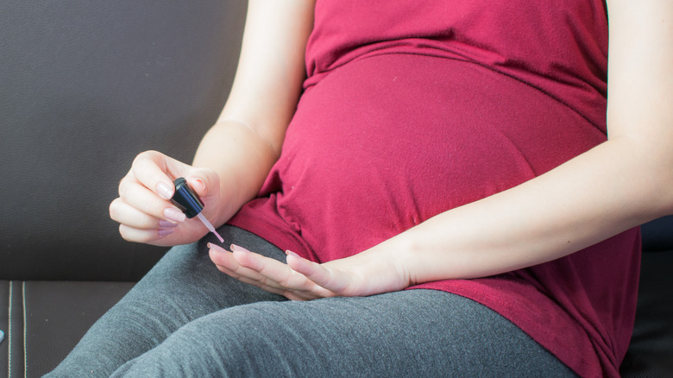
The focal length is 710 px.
Q: how far past the nail polish brush at [191, 204] is the surface at [496, 65], depth-wise
Report lengths in centimeters. Use a full sentence.
A: The camera's distance to the surface at [496, 65] is greater than its distance to the nail polish brush at [191, 204] by 8.9 cm.
Q: Please verify whether the lens is less than 40 cm from the surface at [620, 45].
A: No.
Q: What's the straight distance from the surface at [496, 65] over to the nail polish brush at [191, 204] in centimeters? Use a full sentence.
A: The estimated distance from the nail polish brush at [191, 204] to the surface at [496, 65] is 31.2 cm.
Q: The surface at [644, 150] is less than 30 cm from camera, true?
A: No.
Q: What's the range from the camera to the surface at [587, 3] in centimeters? Use a full sentence.
A: Along the camera's viewing axis, the surface at [587, 3] is 65.3 cm out.
Q: dist the surface at [587, 3] to the surface at [644, 150] in centimeters? Use a full sentence.
A: A string stretched from the surface at [587, 3] to the surface at [644, 150] would measure 16.4 cm.
